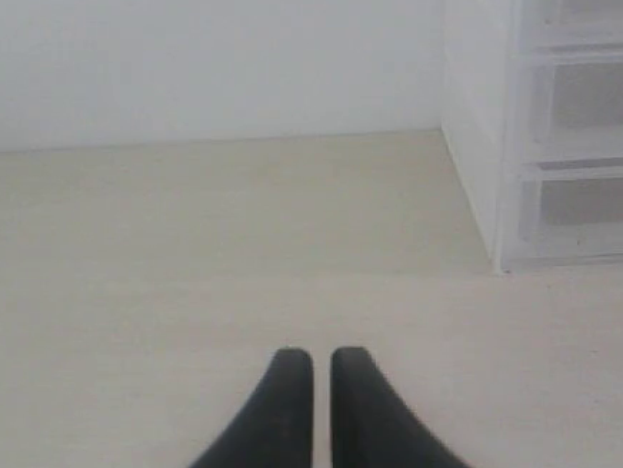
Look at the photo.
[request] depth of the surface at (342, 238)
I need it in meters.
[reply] 0.516 m.
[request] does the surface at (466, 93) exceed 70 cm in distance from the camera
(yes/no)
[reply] No.
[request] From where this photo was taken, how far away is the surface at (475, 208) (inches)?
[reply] 20.5 in.
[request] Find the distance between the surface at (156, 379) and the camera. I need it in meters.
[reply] 0.399 m.
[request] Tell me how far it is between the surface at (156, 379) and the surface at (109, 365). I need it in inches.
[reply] 1.3 in.
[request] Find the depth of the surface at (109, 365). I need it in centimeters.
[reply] 41.3 cm.
